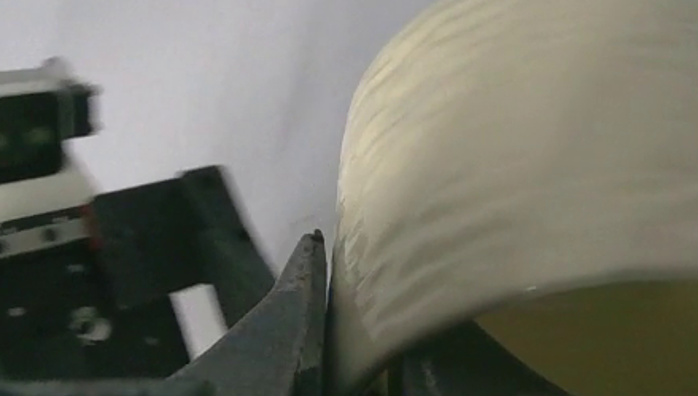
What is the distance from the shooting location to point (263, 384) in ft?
0.250

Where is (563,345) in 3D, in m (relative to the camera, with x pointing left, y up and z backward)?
(-0.047, -0.033, -0.151)

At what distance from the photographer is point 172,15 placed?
748 mm

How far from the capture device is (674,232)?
0.271 ft

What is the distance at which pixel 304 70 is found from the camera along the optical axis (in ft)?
2.667

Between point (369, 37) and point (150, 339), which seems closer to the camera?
point (150, 339)

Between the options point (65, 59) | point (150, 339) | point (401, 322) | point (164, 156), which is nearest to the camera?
point (401, 322)

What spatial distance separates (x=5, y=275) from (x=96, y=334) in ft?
0.141

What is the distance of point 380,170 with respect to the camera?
116 mm

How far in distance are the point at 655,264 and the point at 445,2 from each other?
76 millimetres

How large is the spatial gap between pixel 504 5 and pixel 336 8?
70.8cm

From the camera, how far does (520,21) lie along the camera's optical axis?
0.395 feet

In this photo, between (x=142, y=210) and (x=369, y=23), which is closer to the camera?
(x=142, y=210)

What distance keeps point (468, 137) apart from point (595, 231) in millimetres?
27

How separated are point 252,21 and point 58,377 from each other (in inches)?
22.45

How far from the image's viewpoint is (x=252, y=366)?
8.2cm

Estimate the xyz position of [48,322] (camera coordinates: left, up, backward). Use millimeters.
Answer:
(121, -50, -282)

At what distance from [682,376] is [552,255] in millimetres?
80

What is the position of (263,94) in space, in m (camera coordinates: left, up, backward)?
(0.100, 0.121, -0.803)

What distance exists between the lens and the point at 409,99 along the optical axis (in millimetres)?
123

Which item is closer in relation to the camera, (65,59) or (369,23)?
(65,59)

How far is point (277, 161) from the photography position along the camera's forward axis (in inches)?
32.66

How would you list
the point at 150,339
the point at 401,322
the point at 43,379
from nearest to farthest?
the point at 401,322
the point at 43,379
the point at 150,339
